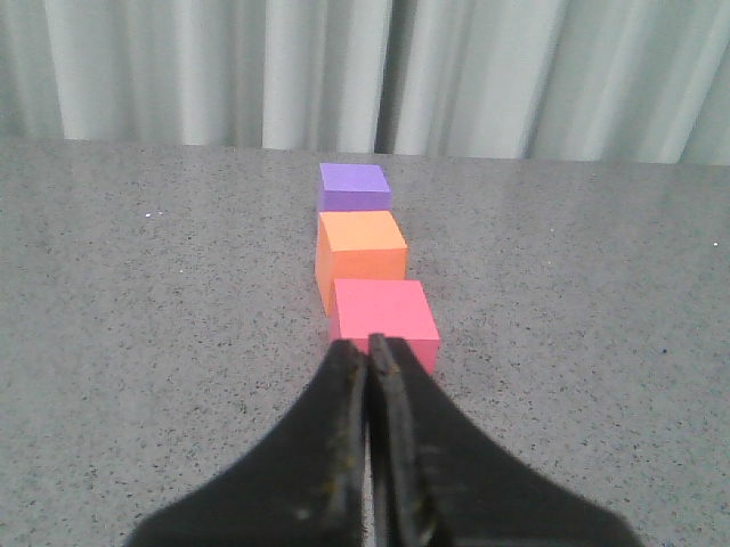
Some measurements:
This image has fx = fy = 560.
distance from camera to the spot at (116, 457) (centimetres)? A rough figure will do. 31 centimetres
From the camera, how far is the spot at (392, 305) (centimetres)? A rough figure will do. 36 centimetres
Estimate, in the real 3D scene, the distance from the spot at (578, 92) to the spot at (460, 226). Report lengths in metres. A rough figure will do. 0.32 metres
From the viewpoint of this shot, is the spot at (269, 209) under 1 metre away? yes
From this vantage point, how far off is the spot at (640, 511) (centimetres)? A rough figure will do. 32 centimetres
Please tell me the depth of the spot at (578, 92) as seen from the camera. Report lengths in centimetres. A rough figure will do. 77 centimetres
